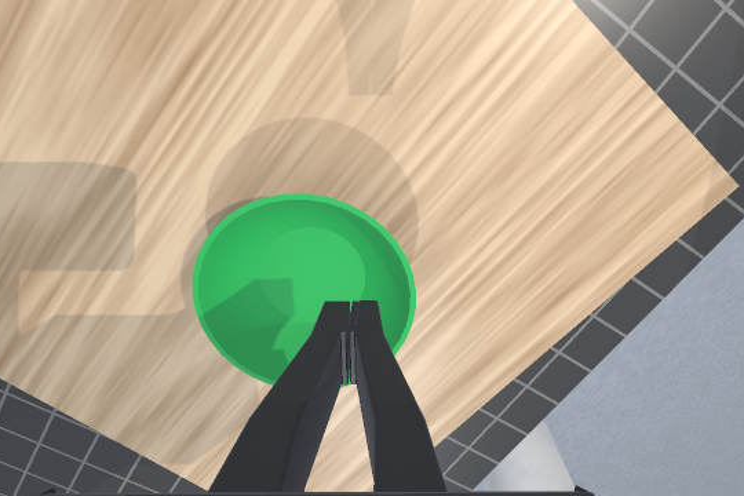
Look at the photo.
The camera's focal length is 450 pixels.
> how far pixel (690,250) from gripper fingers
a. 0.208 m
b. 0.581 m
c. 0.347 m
a
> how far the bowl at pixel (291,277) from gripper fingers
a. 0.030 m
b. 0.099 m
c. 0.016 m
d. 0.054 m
b
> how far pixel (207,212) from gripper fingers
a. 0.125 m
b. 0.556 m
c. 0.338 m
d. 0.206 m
a
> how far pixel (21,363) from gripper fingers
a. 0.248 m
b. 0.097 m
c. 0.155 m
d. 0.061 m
a
